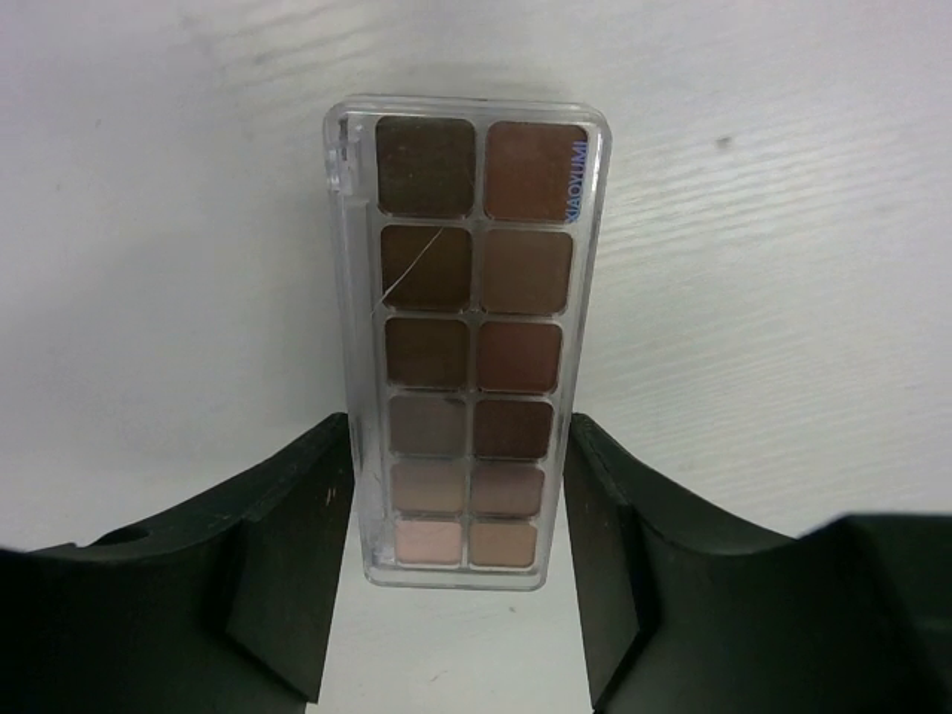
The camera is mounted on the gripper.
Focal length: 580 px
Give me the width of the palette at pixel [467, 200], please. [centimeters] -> Probably around 5.2 centimeters.
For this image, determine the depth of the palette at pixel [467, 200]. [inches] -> It's 4.4 inches away.
